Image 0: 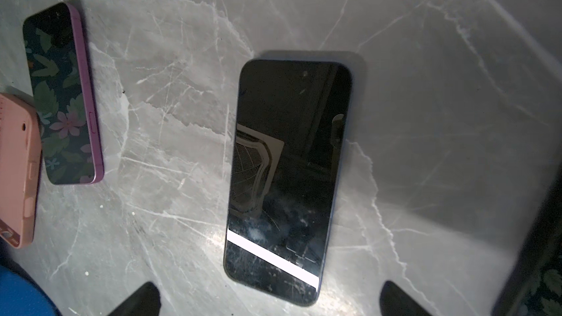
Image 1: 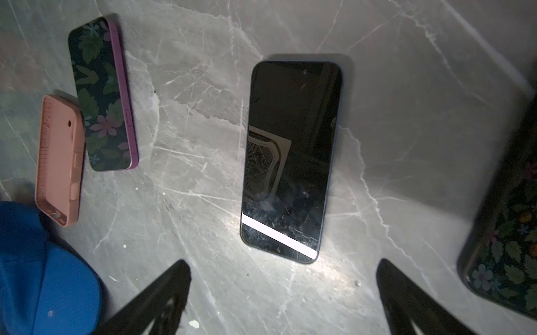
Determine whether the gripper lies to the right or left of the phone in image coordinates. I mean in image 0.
Right
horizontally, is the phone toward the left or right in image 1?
Left
